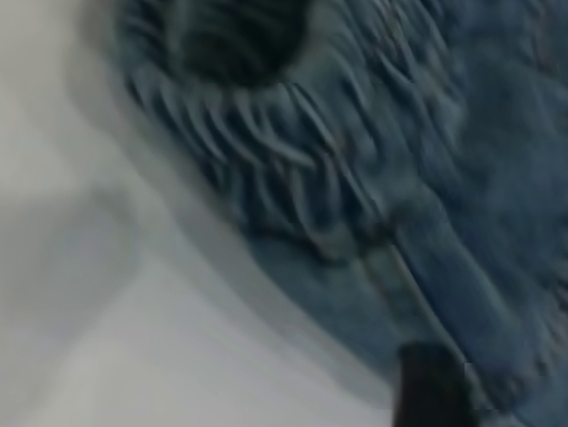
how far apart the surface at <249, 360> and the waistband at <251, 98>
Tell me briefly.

8.2 cm or so.

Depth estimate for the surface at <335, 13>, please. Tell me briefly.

20.7 cm or so.

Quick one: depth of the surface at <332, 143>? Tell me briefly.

Close to 19.9 cm.

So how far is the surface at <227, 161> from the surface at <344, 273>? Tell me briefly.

approx 4.1 cm

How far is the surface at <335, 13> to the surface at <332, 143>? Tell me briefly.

About 3.2 cm.

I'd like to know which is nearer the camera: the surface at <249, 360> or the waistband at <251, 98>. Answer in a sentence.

The waistband at <251, 98> sits closer.

